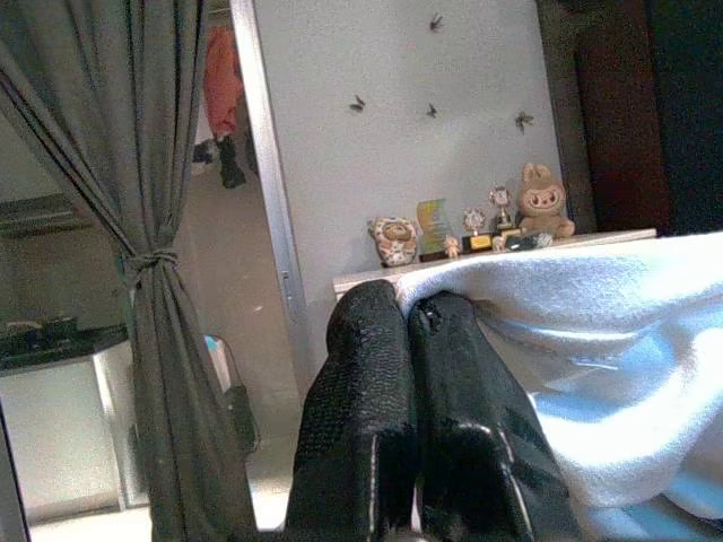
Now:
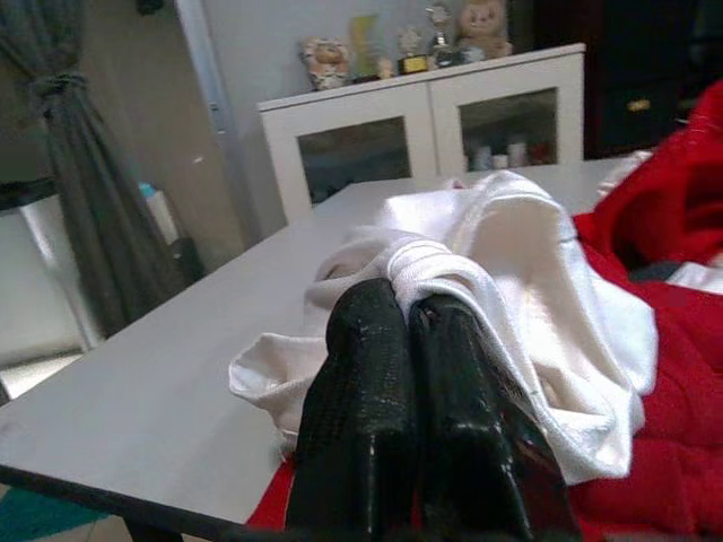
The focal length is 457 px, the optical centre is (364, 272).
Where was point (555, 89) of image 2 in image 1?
hidden
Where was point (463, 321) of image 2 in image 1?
on the gripper
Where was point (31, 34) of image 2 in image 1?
[139, 218]
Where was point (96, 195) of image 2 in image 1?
[168, 360]
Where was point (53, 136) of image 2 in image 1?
[140, 304]
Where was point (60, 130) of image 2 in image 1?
[146, 299]
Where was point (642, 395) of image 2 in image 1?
out of view
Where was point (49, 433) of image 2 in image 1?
out of view
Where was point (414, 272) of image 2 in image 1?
moved
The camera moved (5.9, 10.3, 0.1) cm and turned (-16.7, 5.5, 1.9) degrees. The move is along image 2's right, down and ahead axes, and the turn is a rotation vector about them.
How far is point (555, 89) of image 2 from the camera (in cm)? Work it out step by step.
Match in image 1: hidden, so can't triangulate
Estimated depth: about 106.7 cm
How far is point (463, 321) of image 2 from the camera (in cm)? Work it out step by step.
Match in image 1: it moves with the camera, so can't triangulate
Estimated depth: about 7.3 cm
